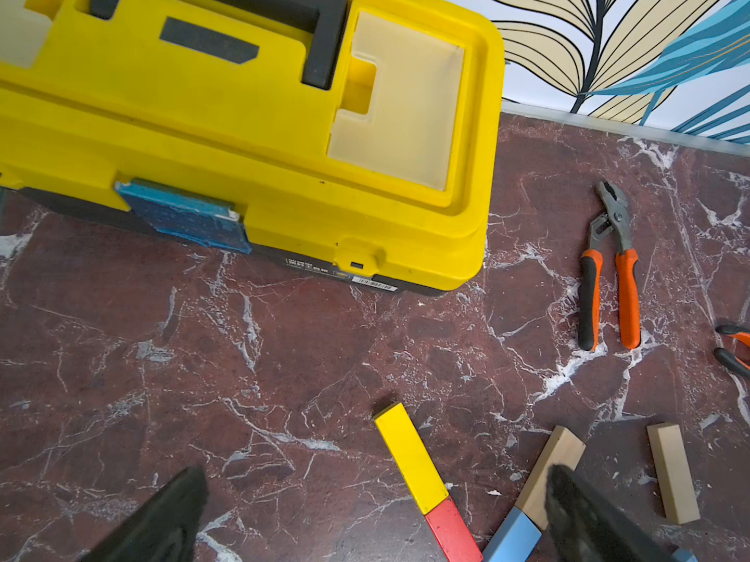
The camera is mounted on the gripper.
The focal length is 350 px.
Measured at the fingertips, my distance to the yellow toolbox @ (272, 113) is 17.1 cm.
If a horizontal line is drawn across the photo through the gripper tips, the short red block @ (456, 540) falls below it.
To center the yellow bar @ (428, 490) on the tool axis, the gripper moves 5.0 cm right and 21.7 cm down.
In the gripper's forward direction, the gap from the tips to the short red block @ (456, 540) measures 12.2 cm.
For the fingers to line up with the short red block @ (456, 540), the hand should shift 7.5 cm right.
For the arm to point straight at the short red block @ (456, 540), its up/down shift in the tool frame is 25.2 cm down.
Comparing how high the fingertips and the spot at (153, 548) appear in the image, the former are higher.
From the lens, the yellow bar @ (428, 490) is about 32.2 cm away.
